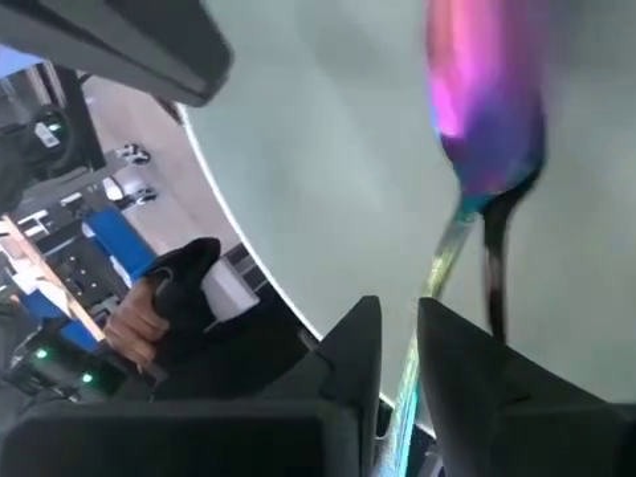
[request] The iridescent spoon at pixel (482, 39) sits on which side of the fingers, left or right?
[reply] right
